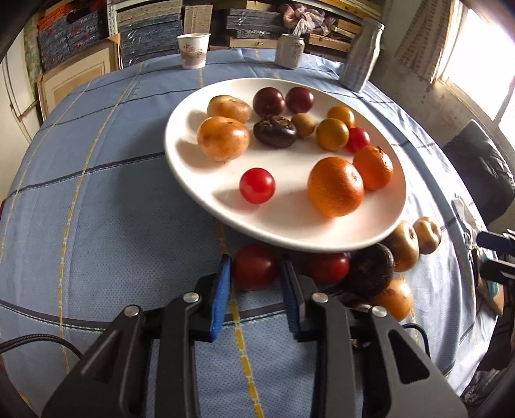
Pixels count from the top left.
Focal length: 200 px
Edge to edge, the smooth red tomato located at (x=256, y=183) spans 2.6 cm.
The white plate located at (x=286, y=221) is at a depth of 14.8 cm.
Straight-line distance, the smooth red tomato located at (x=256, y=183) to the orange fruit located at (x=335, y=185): 5.5 cm.
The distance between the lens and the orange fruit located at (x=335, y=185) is 12.9 cm.
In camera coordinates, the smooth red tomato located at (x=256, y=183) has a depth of 13.8 cm.
